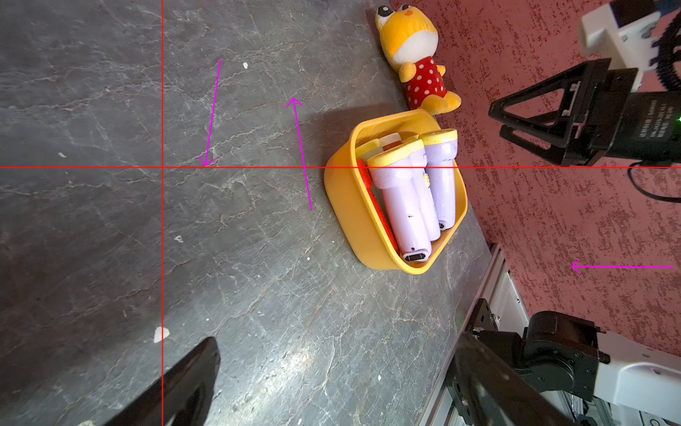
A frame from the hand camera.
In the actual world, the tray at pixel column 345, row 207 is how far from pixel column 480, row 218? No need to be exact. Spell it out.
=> Fifty-three centimetres
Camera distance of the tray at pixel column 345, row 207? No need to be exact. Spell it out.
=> Twenty-five centimetres
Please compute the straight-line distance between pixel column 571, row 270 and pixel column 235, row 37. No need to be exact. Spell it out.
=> Seventy-six centimetres
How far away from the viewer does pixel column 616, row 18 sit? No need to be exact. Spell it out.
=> Twenty-three centimetres
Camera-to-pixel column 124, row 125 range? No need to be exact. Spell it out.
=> Seventeen centimetres
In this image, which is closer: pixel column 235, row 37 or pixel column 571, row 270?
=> Pixel column 235, row 37
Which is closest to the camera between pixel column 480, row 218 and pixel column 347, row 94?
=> Pixel column 347, row 94
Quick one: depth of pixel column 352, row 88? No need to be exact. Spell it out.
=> Thirty-seven centimetres
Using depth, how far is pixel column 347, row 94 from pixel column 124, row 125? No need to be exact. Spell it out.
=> Twenty-seven centimetres
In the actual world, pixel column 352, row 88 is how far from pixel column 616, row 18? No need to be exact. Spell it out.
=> Twenty-eight centimetres
